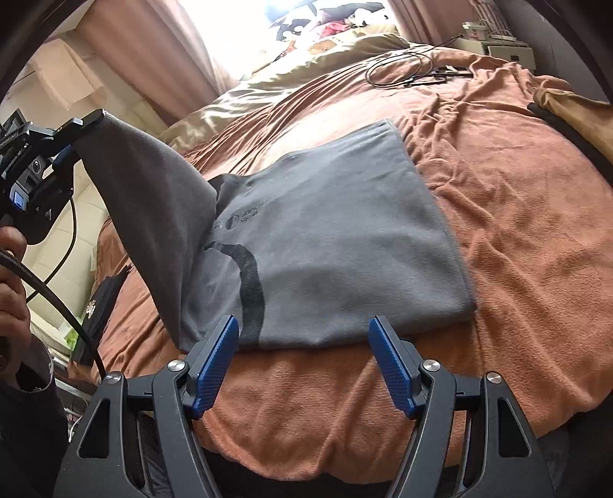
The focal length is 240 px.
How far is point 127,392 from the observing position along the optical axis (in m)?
0.063

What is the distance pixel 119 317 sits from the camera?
0.471 metres

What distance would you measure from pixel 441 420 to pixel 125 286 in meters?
0.790

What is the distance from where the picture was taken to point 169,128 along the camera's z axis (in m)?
1.206

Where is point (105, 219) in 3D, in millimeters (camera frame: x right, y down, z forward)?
(-1119, -213, 1005)

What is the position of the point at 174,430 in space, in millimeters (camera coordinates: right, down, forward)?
(-39, 52, 50)

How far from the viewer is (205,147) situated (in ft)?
3.104

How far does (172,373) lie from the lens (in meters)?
0.077

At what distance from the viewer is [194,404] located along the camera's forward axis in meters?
0.066

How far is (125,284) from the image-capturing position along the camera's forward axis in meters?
0.583

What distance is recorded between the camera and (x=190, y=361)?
3.33 inches

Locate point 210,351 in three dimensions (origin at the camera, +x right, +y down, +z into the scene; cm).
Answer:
(-4.0, 4.0, 9.1)

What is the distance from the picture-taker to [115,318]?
483 millimetres
